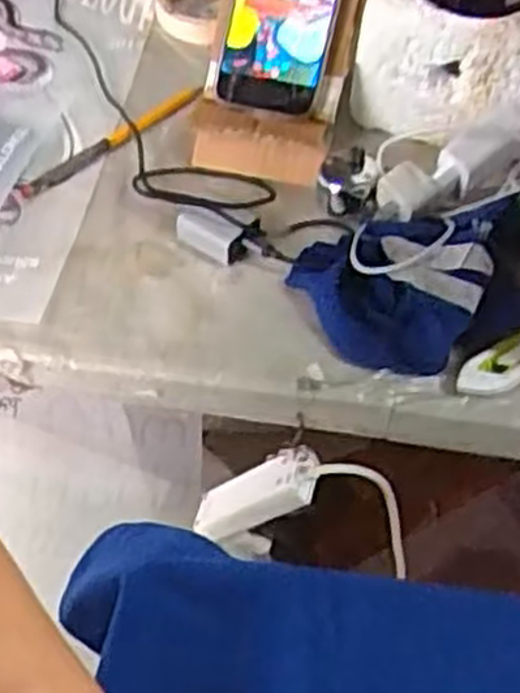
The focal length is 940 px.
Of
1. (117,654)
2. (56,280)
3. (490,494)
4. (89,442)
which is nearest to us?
(117,654)

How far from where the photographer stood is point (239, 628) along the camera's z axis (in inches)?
15.37

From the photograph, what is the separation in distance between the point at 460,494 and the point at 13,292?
104.3cm

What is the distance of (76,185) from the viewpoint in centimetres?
74.1

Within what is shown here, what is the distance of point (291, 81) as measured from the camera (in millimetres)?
731

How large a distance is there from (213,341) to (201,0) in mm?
397

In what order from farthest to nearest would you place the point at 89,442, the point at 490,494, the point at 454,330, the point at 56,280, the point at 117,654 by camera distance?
the point at 490,494
the point at 89,442
the point at 56,280
the point at 454,330
the point at 117,654

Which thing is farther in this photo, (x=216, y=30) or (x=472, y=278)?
(x=216, y=30)

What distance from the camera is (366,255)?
677 millimetres

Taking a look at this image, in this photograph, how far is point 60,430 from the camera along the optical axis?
83.9cm

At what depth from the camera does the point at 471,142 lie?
685 mm

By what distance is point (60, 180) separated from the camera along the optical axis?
74.7 centimetres

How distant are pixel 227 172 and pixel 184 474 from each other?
0.268 meters

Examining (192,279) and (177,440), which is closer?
(192,279)

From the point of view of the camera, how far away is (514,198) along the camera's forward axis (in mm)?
702

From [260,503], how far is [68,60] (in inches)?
17.25

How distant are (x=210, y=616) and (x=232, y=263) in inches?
13.61

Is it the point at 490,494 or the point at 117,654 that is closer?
the point at 117,654

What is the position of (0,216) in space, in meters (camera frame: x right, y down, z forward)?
(-0.202, -0.101, 0.727)

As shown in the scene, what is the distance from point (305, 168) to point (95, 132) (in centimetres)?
18.4

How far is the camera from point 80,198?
2.401 ft

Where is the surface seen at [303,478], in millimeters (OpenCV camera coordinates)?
(31, 96, 681)

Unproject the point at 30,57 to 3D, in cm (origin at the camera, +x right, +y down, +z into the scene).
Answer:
(-20.6, -25.8, 84.9)
